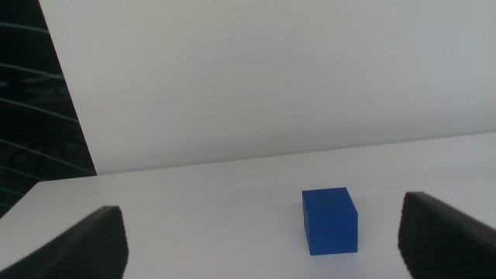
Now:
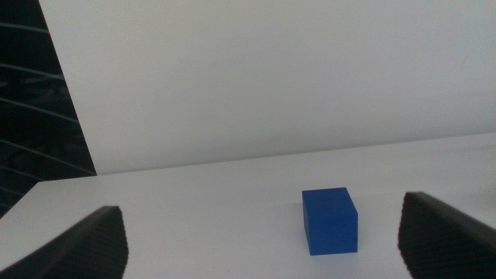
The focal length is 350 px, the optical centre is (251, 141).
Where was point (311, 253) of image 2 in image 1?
[311, 253]
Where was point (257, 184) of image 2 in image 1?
[257, 184]
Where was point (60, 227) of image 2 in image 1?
[60, 227]
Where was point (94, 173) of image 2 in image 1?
[94, 173]
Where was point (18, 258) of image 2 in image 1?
[18, 258]
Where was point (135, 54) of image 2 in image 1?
[135, 54]
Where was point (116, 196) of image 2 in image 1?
[116, 196]
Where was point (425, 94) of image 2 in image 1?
[426, 93]
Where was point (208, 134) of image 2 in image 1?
[208, 134]
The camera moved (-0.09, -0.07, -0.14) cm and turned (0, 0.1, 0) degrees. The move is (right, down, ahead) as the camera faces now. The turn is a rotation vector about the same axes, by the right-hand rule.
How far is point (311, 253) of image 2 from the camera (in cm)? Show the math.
Same point in image 1: (311, 253)
Lens distortion: small
Without the rotation = (311, 253) rotated by (0, -0.1, 0) degrees = (310, 253)
Disparity in x = 310 - 311 = -1 px, too small to triangulate
Depth: about 37.4 cm
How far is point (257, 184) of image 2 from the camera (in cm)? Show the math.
Same point in image 1: (257, 184)
Lens distortion: small
Without the rotation = (257, 184) rotated by (0, -0.1, 0) degrees = (256, 184)
Disparity in x = 256 - 257 = -1 px, too small to triangulate
Depth: about 52.0 cm
